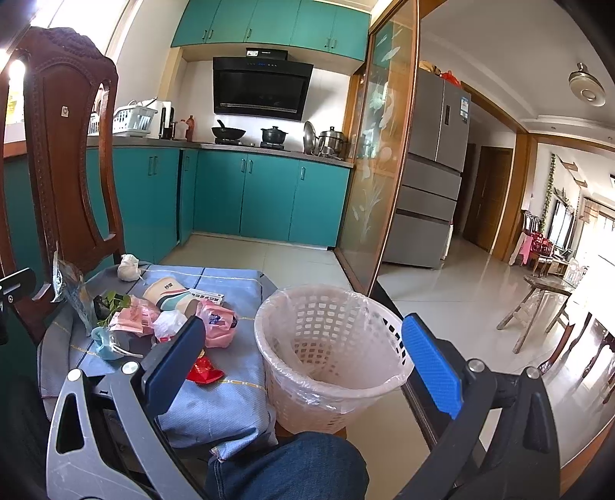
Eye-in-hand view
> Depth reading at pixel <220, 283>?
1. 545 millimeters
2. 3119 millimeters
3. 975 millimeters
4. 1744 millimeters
1. 545 millimeters
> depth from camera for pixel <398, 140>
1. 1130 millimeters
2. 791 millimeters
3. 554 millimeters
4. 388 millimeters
1. 1130 millimeters
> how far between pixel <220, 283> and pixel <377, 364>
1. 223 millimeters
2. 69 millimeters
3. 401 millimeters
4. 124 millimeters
3. 401 millimeters
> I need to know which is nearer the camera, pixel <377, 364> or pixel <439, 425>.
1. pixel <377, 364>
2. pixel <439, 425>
1. pixel <377, 364>
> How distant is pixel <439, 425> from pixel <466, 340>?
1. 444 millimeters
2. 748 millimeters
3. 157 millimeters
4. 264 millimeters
2. 748 millimeters
